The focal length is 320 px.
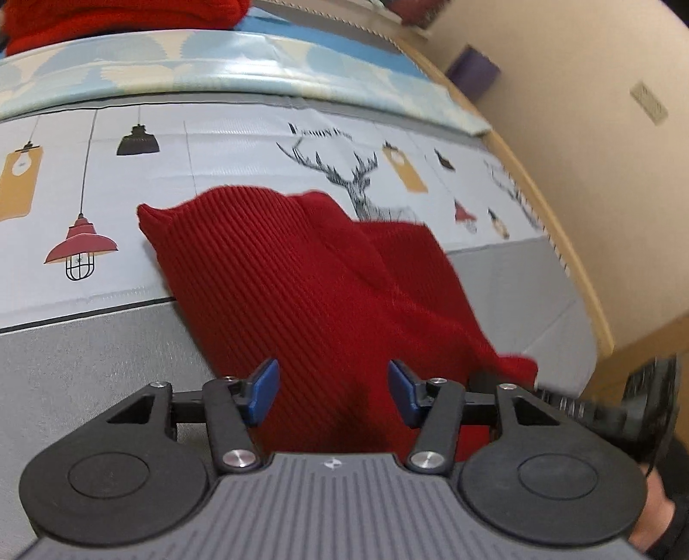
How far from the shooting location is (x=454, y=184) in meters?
0.623

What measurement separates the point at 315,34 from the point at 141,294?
94.3cm

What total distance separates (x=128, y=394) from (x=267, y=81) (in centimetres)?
53.2

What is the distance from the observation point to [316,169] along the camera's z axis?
434mm

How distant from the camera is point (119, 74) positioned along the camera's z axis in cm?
33.8

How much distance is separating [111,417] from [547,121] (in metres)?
1.537

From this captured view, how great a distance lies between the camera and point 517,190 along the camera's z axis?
2.736 ft

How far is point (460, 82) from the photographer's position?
3.732 feet

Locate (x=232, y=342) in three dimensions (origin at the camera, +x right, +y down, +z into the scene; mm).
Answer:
(-70, 37, 209)

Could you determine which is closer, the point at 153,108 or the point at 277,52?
the point at 153,108

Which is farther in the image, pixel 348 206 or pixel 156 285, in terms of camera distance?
pixel 348 206

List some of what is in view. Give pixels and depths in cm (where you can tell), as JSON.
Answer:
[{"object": "red knit garment", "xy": [302, 276]}, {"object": "bench", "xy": [86, 358], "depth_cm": 19.8}]

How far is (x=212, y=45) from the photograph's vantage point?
18.72 inches

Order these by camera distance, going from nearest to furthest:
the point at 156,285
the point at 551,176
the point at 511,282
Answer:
the point at 156,285, the point at 511,282, the point at 551,176

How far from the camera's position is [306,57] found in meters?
0.613

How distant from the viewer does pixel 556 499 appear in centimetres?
3.9

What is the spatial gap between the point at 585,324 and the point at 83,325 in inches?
40.34

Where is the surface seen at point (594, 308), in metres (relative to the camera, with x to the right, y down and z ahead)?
(0.754, 0.061, 0.705)
